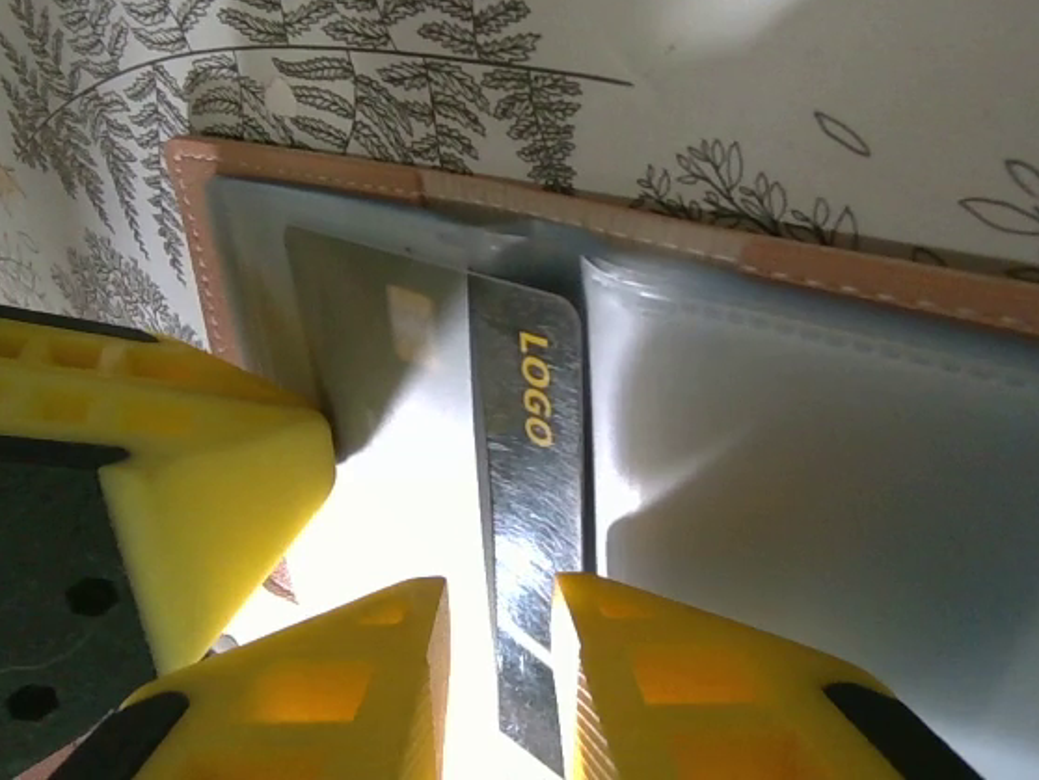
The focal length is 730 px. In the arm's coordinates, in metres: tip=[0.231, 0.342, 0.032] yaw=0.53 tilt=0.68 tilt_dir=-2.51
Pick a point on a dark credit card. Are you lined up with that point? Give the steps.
Dark credit card: pixel (527, 520)
Spot straight below the gripper: (547, 561)
Error right in the picture ≈ -0.004 m
Error up in the picture ≈ 0.006 m
Picture right, in the arm's axes = (cos(yaw), sin(yaw)) = (cos(0.53), sin(0.53)) = (0.863, 0.506)
Picture up, in the arm's axes = (-sin(yaw), cos(yaw)) = (-0.506, 0.863)
Move = error right × picture right + error up × picture up = -0.004 × (0.863, 0.506) + 0.006 × (-0.506, 0.863) = (-0.006, 0.003) m
Target = tip + move = (0.231, 0.342) + (-0.006, 0.003) = (0.225, 0.345) m
Length of the move = √((-0.006)² + 0.003²) = 0.007 m
Lined up (within 0.02 m)? 0.007 < 0.02, so yes
